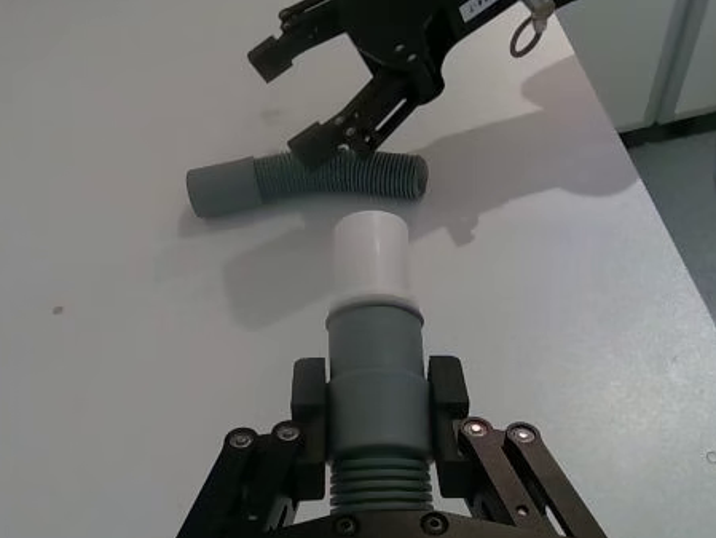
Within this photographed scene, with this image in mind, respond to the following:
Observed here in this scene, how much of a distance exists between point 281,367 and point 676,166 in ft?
4.000

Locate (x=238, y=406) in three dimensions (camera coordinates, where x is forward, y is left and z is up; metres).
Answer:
(0.263, 0.051, -0.058)

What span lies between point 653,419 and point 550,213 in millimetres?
120

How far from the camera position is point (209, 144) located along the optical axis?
390 millimetres

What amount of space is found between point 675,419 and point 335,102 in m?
0.266

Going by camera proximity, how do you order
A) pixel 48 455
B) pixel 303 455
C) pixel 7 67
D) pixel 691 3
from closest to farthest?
pixel 303 455 → pixel 48 455 → pixel 7 67 → pixel 691 3

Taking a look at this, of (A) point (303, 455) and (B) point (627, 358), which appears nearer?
(A) point (303, 455)

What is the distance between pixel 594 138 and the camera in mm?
360

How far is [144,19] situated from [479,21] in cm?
30.8

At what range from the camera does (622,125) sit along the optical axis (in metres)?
1.265

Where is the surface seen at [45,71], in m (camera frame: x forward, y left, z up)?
(0.464, 0.228, 0.144)

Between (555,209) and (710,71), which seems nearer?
(555,209)

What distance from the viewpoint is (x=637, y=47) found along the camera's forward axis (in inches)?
45.16

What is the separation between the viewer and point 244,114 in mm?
406

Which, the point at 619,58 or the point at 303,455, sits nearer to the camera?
the point at 303,455

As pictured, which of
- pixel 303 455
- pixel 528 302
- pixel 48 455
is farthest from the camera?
pixel 528 302

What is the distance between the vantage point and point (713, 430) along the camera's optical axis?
24.5 centimetres

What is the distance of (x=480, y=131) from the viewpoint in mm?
372

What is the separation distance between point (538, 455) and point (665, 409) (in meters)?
0.137

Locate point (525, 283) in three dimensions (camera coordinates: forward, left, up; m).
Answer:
(0.300, -0.080, -0.007)

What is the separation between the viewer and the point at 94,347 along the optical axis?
28.8 centimetres

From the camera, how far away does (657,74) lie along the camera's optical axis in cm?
119.3

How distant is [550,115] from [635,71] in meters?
0.944
